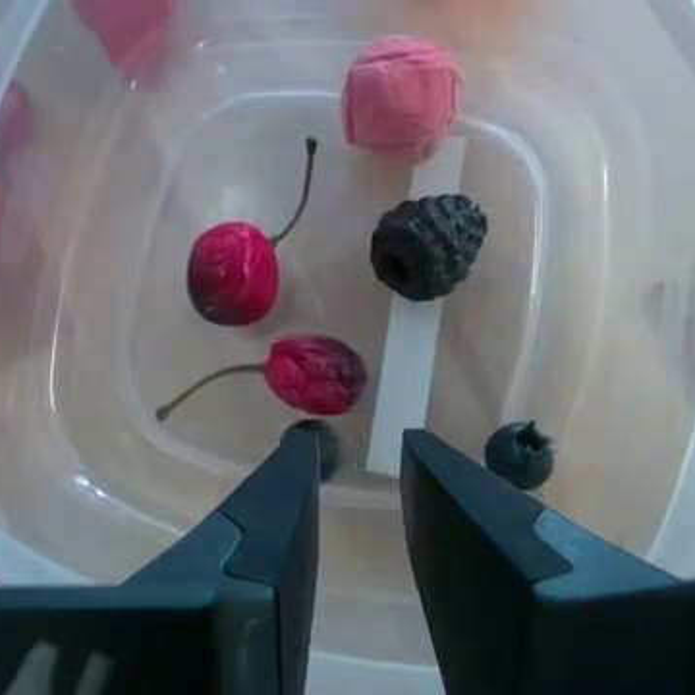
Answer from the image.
Input: Calculate the distance from the blackberry at column 427, row 246 to the blueberry at column 520, row 454.
(1) 0.03 m
(2) 0.05 m
Output: 2
Input: How wide is the pink berry, so I know how far to open the claw?
(1) 0.11 m
(2) 0.04 m
(3) 0.07 m
(4) 0.03 m
Output: 4
Input: What's the grasp width for the blackberry?
(1) 0.02 m
(2) 0.01 m
Output: 1
